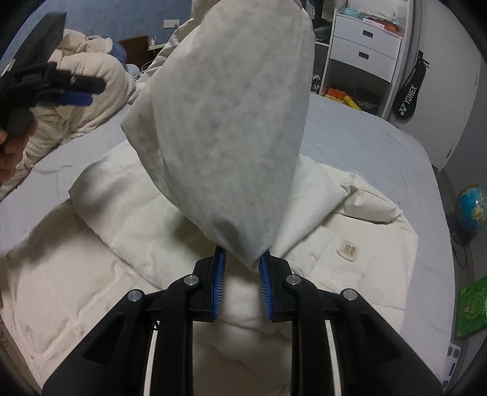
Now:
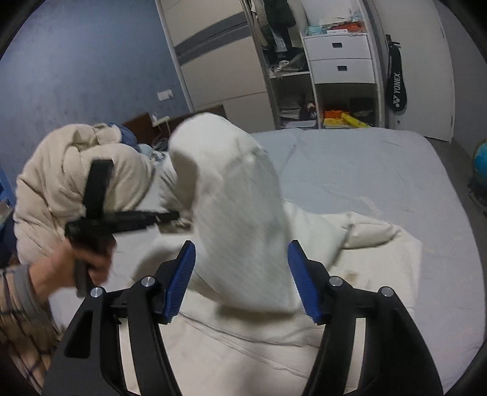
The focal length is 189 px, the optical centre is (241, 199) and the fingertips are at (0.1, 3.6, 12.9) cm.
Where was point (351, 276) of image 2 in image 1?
[350, 249]
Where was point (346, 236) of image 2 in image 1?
[344, 201]
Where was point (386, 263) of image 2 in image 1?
[384, 246]
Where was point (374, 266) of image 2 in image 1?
[371, 246]
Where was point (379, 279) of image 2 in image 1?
[376, 263]
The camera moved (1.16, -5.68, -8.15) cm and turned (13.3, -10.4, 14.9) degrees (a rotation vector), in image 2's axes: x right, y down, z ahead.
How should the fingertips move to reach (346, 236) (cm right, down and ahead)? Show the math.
In image 1: (344, 201)
Lens distortion: large, but it has little effect on this depth
Corrected for the turn = (344, 201) rotated by (-13.3, 10.4, -14.9) degrees = (398, 213)
Disparity in x = 398 - 346 = 52 px
Pixels from centre = 398 - 241 = 157 px
Depth = (focal length · move right - pixels from centre · move ahead) / disparity = (189 · 1.16 - 157 · (-8.15)) / 52 = (219.24 - (-1279.55)) / 52 = 1498.79 / 52 = 28.8 cm
Right of the camera ≈ 18.2 cm
Down from the camera ≈ 6.6 cm
Offset = (right, down, depth) - fingertips = (18.2, 6.6, 28.8) - (0.1, 3.6, 12.9) = (18.1, 3.0, 15.9) cm
Is that point where the fingertips would close? no
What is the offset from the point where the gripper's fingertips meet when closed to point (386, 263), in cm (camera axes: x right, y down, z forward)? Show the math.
In image 1: (384, 246)
Lens distortion: large, but it has little effect on this depth
Corrected for the turn = (384, 246) rotated by (-13.3, 10.4, -14.9) degrees = (478, 254)
Disparity in x = 478 - 386 = 92 px
Pixels from centre = 478 - 241 = 237 px
Depth = (focal length · move right - pixels from centre · move ahead) / disparity = (189 · 1.16 - 237 · (-8.15)) / 92 = (219.24 - (-1931.55)) / 92 = 2150.79 / 92 = 23.4 cm
Right of the camera ≈ 24.2 cm
Down from the camera ≈ 10.7 cm
Offset = (right, down, depth) - fingertips = (24.2, 10.7, 23.4) - (0.1, 3.6, 12.9) = (24.1, 7.1, 10.5) cm
Is that point where the fingertips would close? no
